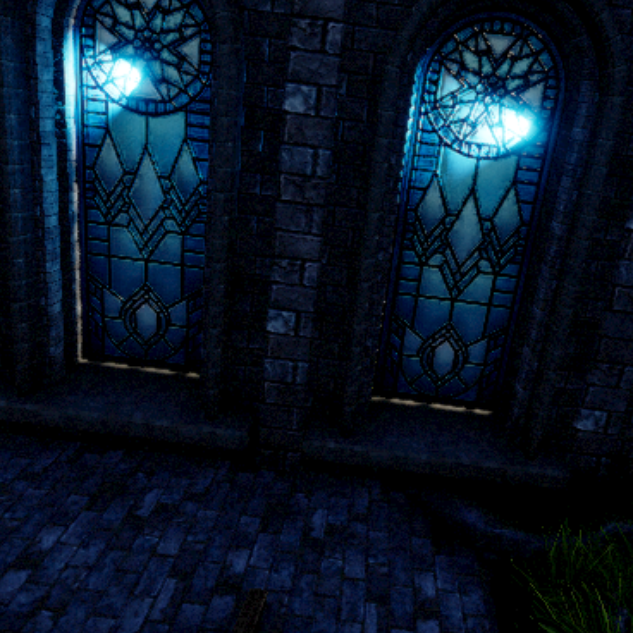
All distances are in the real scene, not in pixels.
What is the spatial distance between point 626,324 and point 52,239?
5.19 m

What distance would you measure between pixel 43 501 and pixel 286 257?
293cm

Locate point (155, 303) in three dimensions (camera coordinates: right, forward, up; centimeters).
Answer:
(-156, 568, 16)

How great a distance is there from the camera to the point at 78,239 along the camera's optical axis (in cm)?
554

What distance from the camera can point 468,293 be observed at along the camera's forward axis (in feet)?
17.1

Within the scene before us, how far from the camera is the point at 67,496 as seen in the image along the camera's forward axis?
5.17 metres

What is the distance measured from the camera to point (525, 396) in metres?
5.04

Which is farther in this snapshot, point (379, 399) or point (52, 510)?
point (379, 399)

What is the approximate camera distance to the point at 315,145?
4477 millimetres

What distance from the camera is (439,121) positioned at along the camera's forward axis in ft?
15.4

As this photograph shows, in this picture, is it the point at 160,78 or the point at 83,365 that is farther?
the point at 83,365

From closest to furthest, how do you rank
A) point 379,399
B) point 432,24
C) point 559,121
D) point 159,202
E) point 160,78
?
1. point 432,24
2. point 559,121
3. point 160,78
4. point 159,202
5. point 379,399

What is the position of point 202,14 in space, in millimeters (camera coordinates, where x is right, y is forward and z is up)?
(-959, 4658, 2595)

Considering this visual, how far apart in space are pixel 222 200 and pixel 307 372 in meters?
1.76

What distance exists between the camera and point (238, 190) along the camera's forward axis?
476 centimetres

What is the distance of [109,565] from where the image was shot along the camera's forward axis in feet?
14.8

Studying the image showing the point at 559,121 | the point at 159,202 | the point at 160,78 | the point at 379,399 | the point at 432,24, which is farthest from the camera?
the point at 379,399

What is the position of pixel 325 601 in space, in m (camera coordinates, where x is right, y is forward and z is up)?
(0.10, 4.28, -2.10)

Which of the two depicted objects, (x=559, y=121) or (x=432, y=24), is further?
(x=559, y=121)

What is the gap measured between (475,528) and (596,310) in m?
2.20

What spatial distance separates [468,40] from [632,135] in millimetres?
1576

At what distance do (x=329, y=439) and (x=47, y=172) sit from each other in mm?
3388

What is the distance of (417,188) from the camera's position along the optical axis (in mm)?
4932
